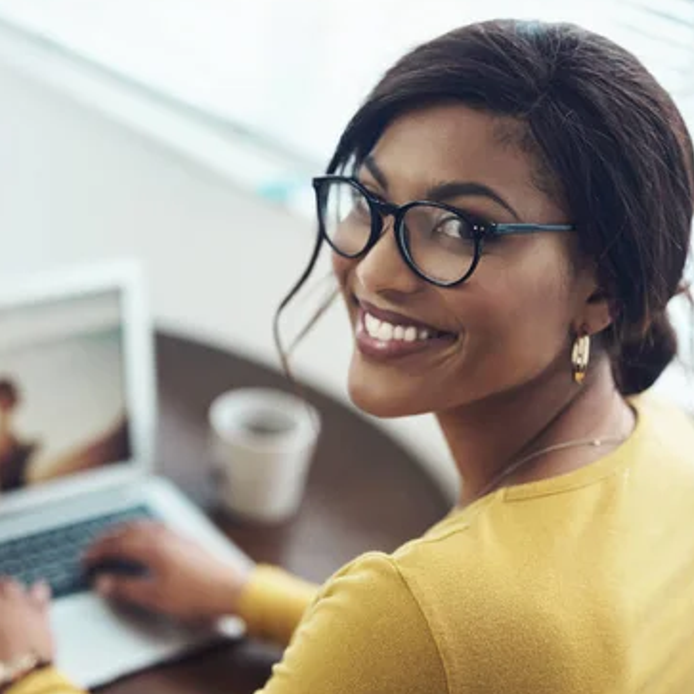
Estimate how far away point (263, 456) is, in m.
1.28
